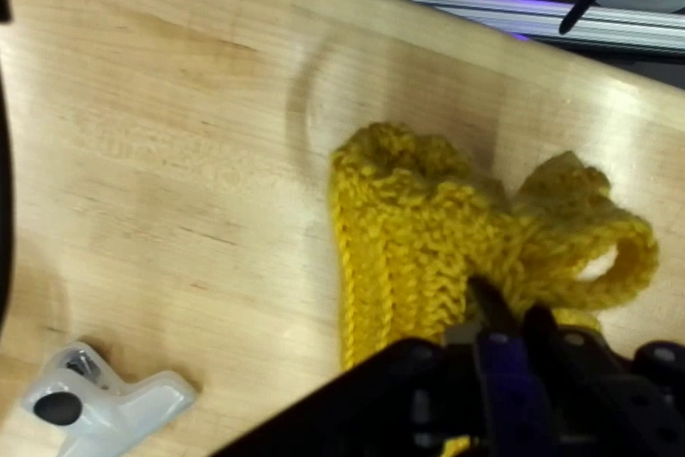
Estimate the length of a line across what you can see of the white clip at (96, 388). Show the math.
True span: about 6.9 cm
Opposite edges: (66, 346), (137, 445)
Apparent span = sqrt((137 - 66)^2 + (445 - 346)^2) = 122 px
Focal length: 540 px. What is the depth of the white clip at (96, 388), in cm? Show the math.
Distance from the camera = focal length * true span / apparent span = 540 * 6.9 / 122 = 30.5 cm
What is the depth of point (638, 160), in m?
0.296
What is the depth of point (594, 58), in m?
0.440
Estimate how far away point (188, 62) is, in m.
0.286
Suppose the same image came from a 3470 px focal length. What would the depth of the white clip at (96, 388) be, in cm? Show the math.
Distance from the camera = focal length * true span / apparent span = 3470 * 6.9 / 122 = 196.3 cm
